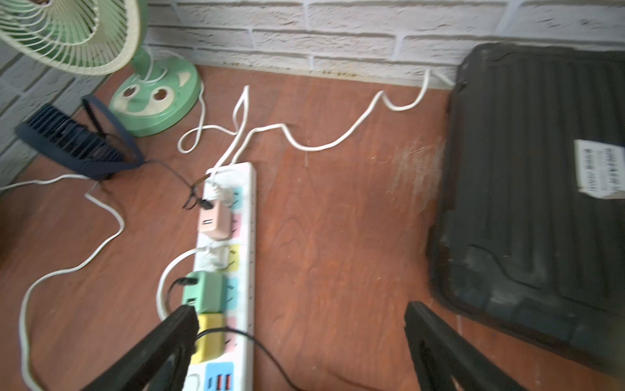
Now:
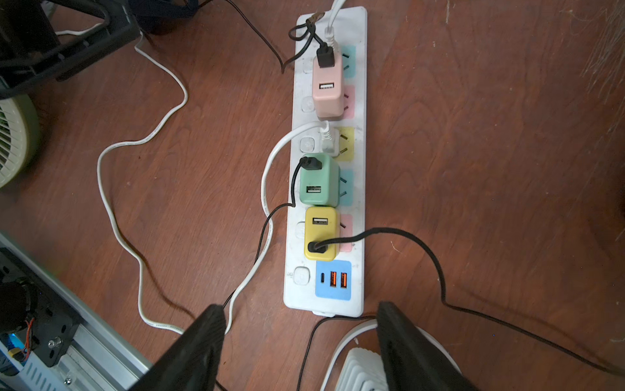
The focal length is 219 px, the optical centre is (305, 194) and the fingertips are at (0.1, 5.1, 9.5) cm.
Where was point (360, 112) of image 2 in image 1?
[244, 232]
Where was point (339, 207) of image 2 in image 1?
[225, 311]
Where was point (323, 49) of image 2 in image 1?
[200, 201]
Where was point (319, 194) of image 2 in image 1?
[195, 304]
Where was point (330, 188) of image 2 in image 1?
[205, 298]
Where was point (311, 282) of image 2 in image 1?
[199, 388]
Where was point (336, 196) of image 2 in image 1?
[217, 302]
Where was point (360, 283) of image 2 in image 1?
[242, 382]
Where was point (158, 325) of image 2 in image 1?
out of view
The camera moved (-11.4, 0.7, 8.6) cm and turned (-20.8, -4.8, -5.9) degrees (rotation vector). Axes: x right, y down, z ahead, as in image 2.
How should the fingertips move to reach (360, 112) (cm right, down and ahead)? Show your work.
In image 1: (244, 232)
Lens distortion: small
Corrected for the turn = (244, 232) rotated by (20.8, 4.8, 5.9) degrees = (264, 146)
Parallax in x = 264 - 360 = -96 px
Pixels from centre = 264 - 305 = -41 px
Depth = (focal length × move right - pixels from centre × move ahead) / parallax = (219 × (-11.4) - (-41) × 8.6) / (-96) = (-2496.6 - (-352.6)) / (-96) = -2144 / (-96) = 22.3 cm
Right of the camera ≈ 5.6 cm
Down from the camera ≈ -7.8 cm
From the fingertips = (right, down, depth) - fingertips = (5.6, -7.8, 22.3) - (0.1, 5.1, 9.5) = (5.5, -12.9, 12.8) cm
Between the fingers? no
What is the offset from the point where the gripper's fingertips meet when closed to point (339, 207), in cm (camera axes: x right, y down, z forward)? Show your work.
In image 1: (225, 311)
Lens distortion: small
Corrected for the turn = (225, 311) rotated by (20.8, 4.8, 5.9) degrees = (246, 214)
Parallax in x = 246 - 339 = -93 px
Pixels from centre = 246 - 305 = -59 px
Depth = (focal length × move right - pixels from centre × move ahead) / parallax = (219 × (-11.4) - (-59) × 8.6) / (-93) = (-2496.6 - (-507.4)) / (-93) = -1989.2 / (-93) = 21.4 cm
Right of the camera = (x - centre x) × depth / focal length = (339 - 305) × 21.4 / 219 = 3.3 cm
Down from the camera = (y - centre y) × depth / focal length = (207 - 194) × 21.4 / 219 = 1.3 cm
From the fingertips = (right, down, depth) - fingertips = (3.3, 1.3, 21.4) - (0.1, 5.1, 9.5) = (3.2, -3.8, 11.9) cm
Between the fingers? no
